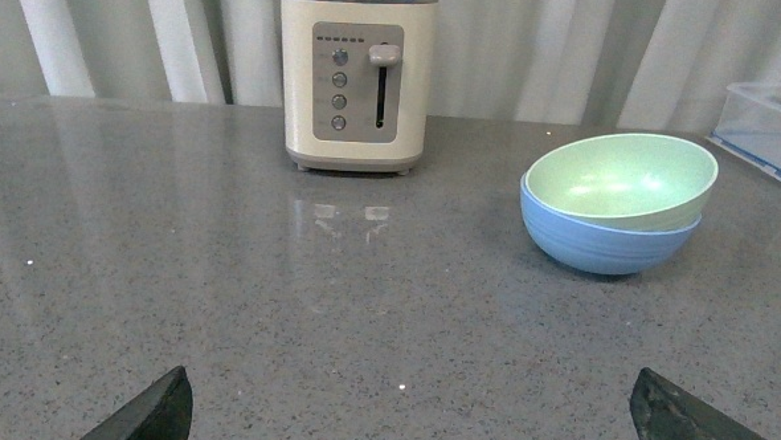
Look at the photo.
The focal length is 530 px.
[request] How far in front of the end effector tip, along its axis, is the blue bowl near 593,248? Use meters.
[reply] 0.26 m.
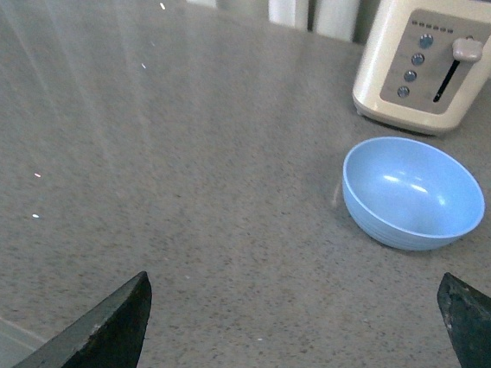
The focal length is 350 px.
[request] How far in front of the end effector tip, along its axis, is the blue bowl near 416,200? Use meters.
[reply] 0.25 m.
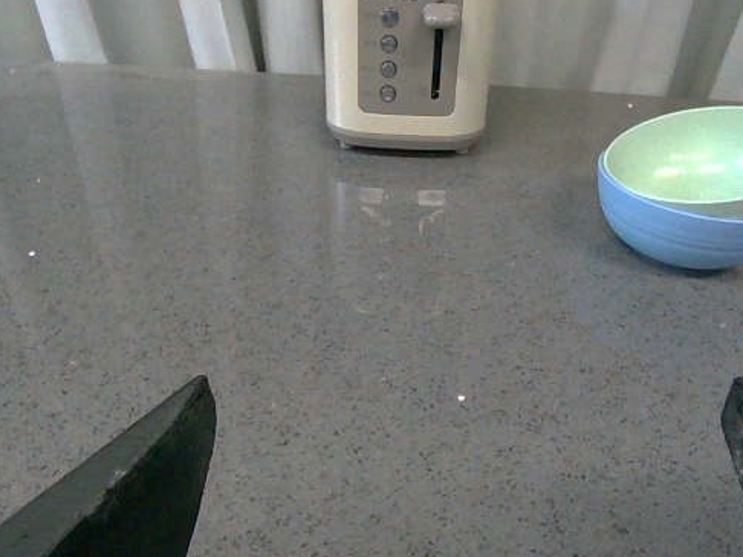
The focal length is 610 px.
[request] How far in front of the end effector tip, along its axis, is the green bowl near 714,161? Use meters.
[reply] 0.36 m.
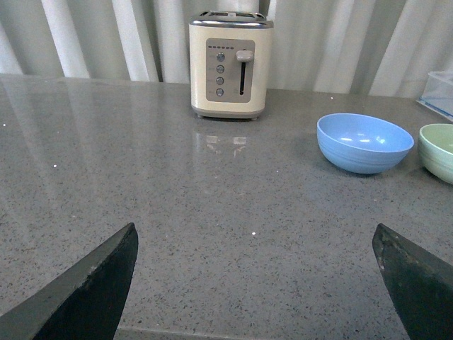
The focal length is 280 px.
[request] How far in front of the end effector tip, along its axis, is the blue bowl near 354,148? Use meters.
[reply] 0.26 m.
